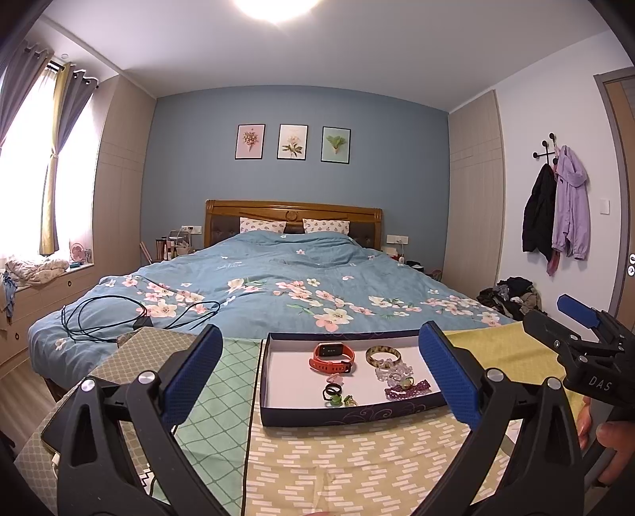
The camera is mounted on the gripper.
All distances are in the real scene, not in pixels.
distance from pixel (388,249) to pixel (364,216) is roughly 1.5 ft
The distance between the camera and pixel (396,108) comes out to 7.7 ft.
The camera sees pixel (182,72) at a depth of 5.5 ft.
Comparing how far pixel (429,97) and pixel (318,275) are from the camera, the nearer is pixel (318,275).
